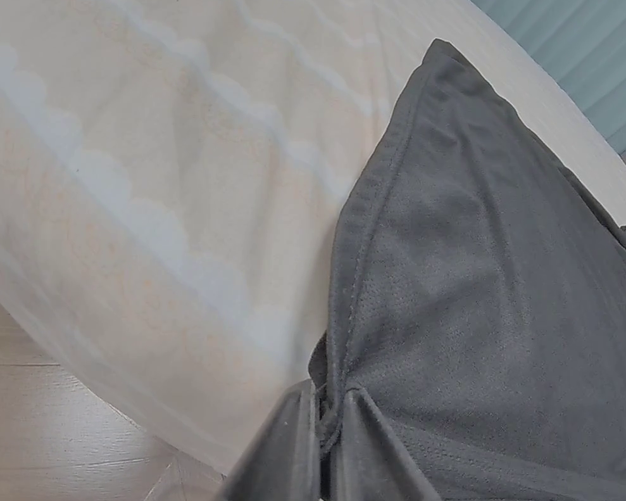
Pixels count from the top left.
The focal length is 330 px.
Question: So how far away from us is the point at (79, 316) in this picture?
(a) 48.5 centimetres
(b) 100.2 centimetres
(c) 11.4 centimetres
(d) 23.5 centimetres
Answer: c

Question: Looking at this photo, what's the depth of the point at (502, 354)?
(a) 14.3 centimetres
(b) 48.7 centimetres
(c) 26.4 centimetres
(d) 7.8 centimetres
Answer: a

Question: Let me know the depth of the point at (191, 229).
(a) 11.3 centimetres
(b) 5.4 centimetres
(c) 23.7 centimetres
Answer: a

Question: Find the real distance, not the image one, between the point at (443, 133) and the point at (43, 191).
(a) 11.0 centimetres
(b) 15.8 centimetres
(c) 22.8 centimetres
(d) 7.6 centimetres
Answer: c

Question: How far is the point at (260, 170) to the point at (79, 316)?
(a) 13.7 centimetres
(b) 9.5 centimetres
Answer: b

